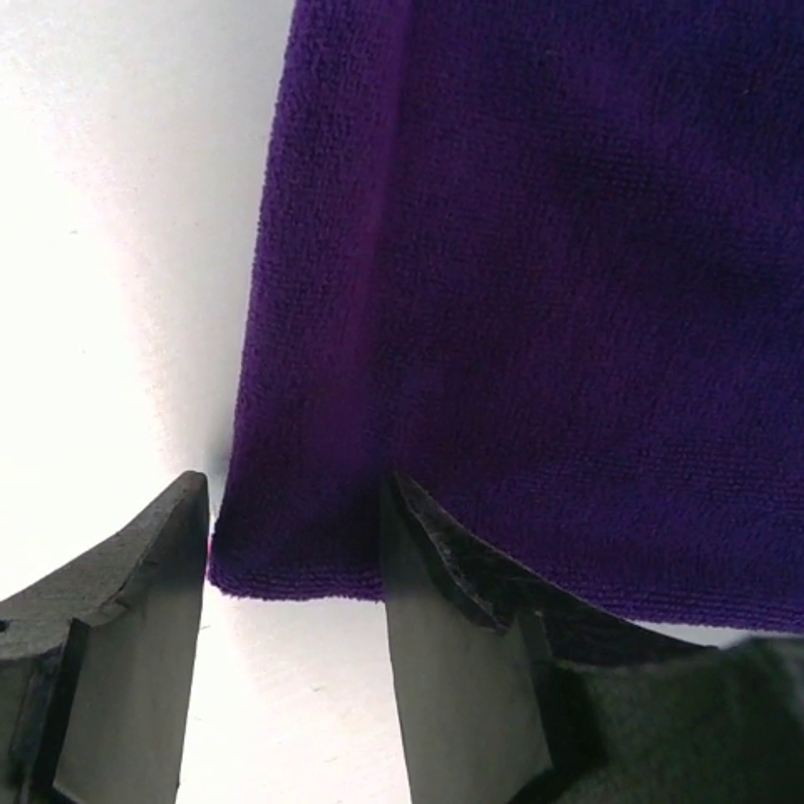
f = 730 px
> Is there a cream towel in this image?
no
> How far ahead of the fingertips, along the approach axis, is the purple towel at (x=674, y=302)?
about 0.9 in
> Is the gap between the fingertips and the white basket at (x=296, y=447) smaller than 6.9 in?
not in this picture
